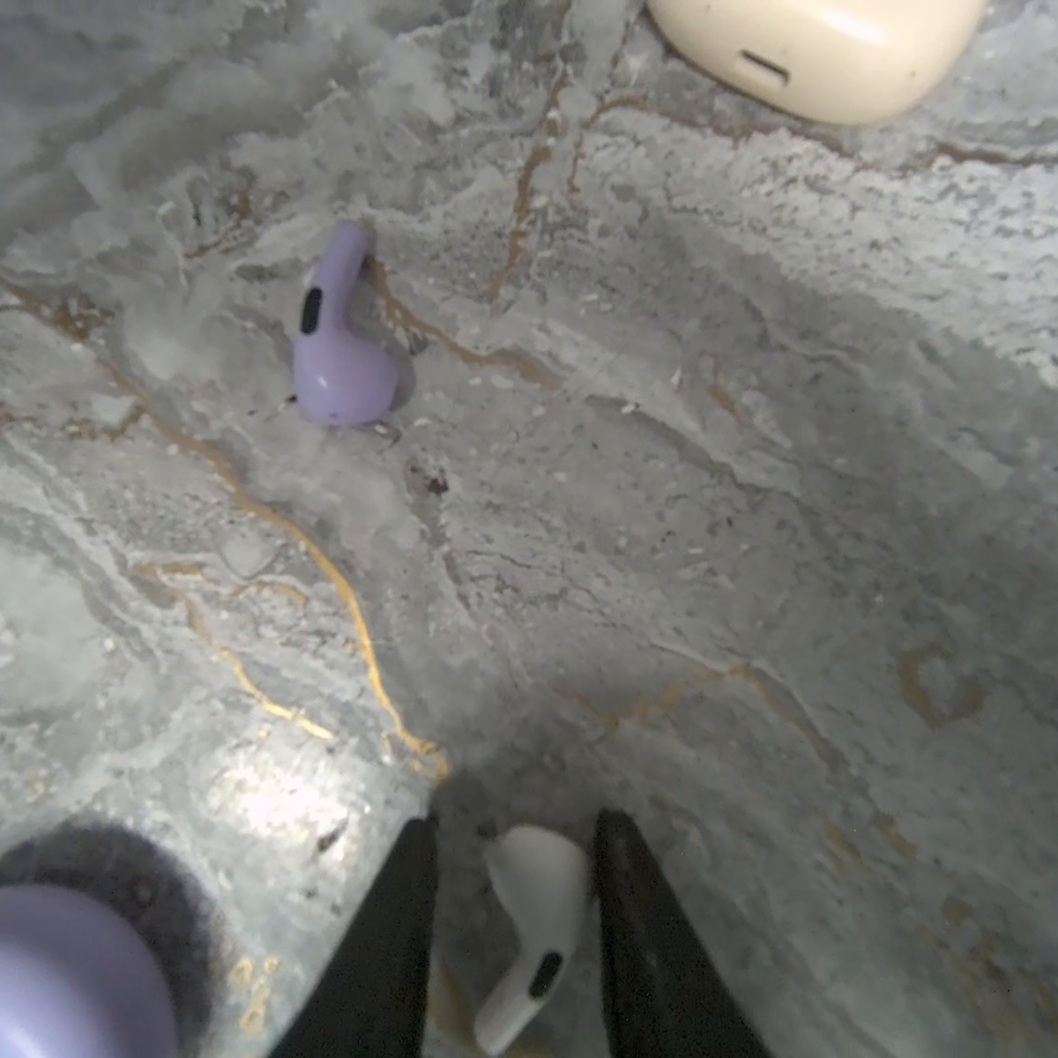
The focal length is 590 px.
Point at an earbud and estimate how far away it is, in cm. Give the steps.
Pixel: (346, 368)
Opposite edges: (323, 254), (354, 424)
Size in pixels = √((354 - 323)² + (424 - 254)²) = 173 px
Real size ≈ 2.6 cm
Depth = focal length · real size / size in pixels = 590 · 2.6 / 173 = 8.9 cm
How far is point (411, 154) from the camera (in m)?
0.106
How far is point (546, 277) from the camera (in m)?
0.104
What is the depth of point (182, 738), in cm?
10.0
